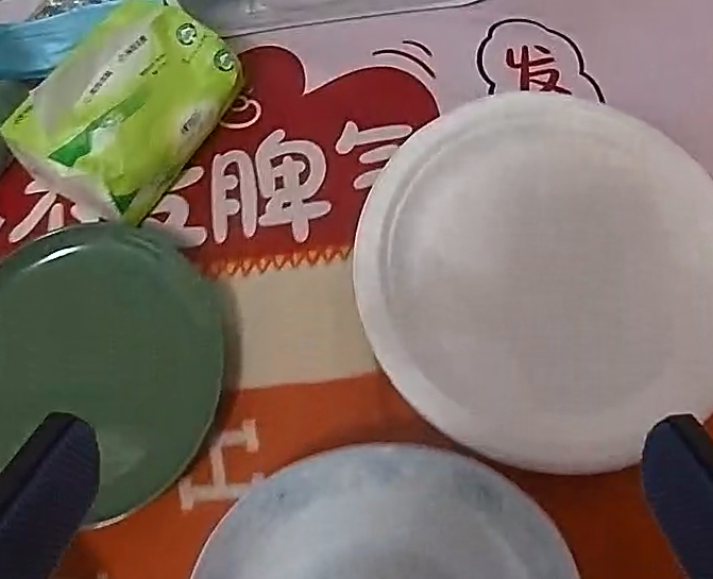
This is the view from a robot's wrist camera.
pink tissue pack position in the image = No pink tissue pack visible
green tissue pack (x, y) = (x=124, y=112)
pixel of the small green plate = (x=87, y=367)
depth of the large white plate at (x=555, y=282) = 36.1 cm
